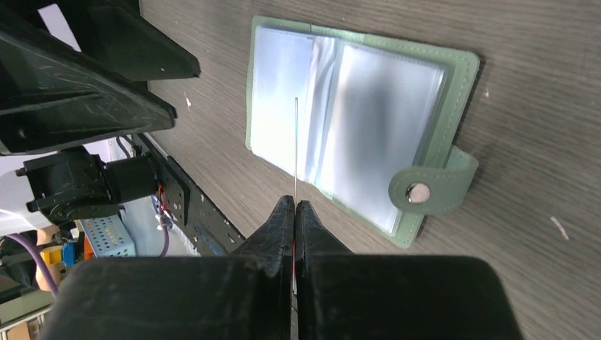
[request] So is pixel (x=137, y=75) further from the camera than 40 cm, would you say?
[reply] No
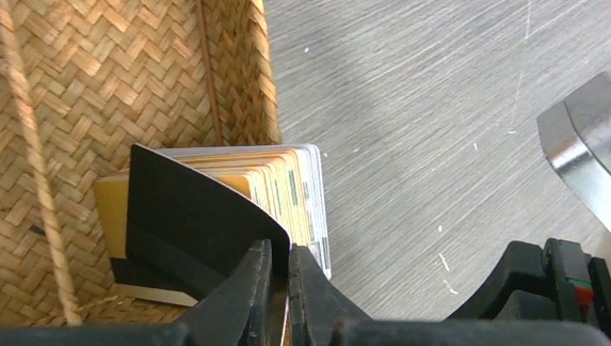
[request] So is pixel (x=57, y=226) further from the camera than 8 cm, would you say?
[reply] Yes
